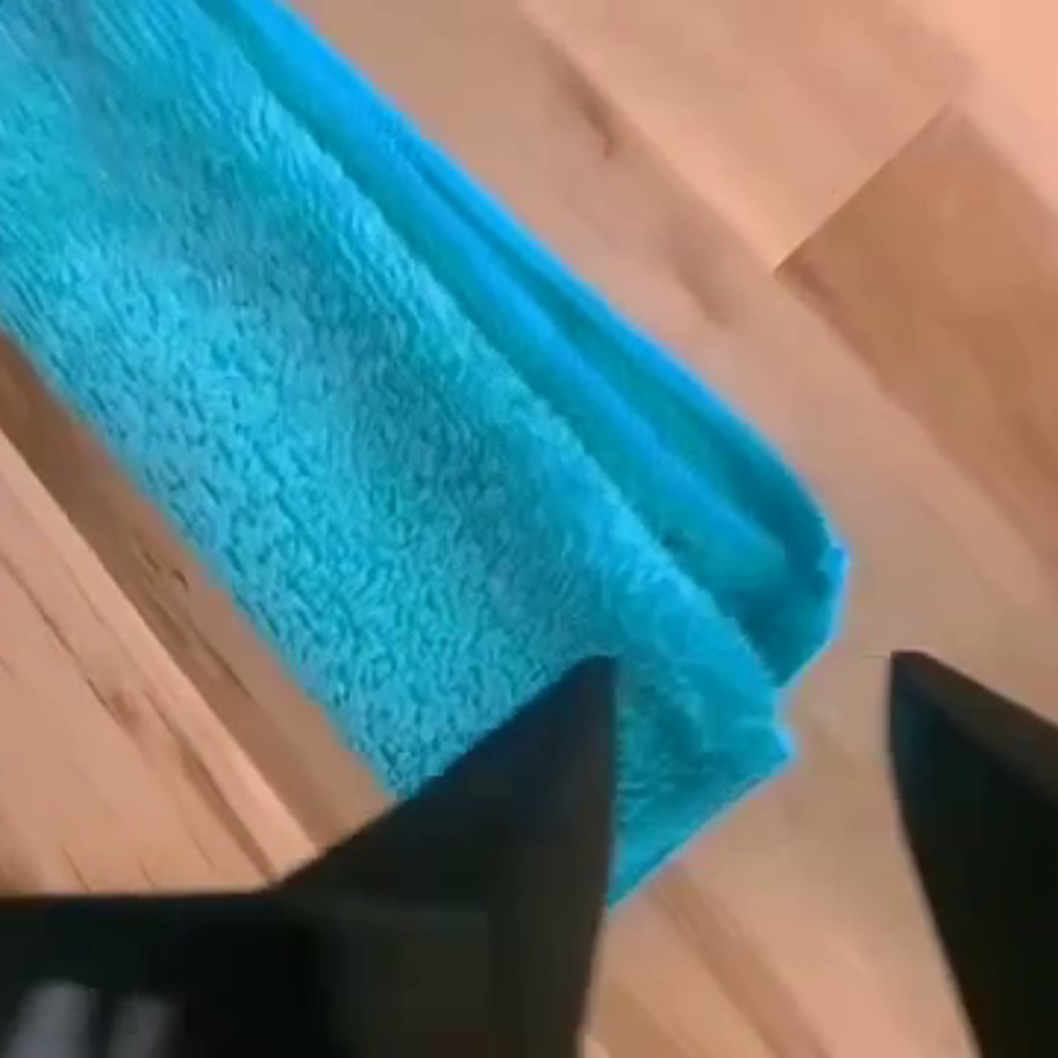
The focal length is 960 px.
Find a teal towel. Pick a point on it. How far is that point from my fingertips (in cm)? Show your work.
Where the fingertips would meet: at (762, 696), depth ≈ 10.9 cm
Teal towel: at (474, 504), depth ≈ 16.3 cm
Ahead = object depth - fingertip depth = 16.3 - 10.9 = 5.4 cm
Right of the fingertips ≈ -4.4 cm
Down from the fingertips ≈ -2.4 cm
Total distance = √(ahead² + right² + down²) = √(5.4² + (-4.4)² + (-2.4)²) = 7.4 cm
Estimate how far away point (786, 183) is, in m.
0.157
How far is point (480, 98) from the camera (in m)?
0.167
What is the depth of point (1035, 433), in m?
0.150
